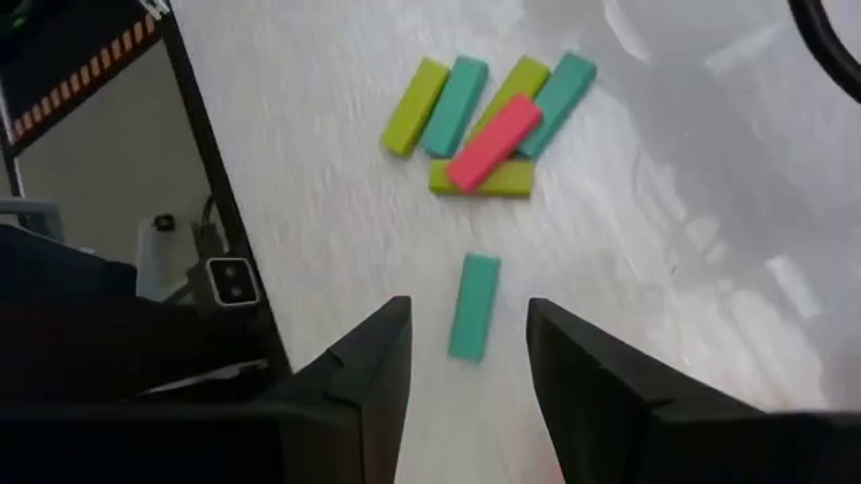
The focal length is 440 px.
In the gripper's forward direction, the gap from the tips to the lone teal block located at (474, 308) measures 19 cm.
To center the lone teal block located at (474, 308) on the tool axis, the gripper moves 2 cm right and 10 cm down.
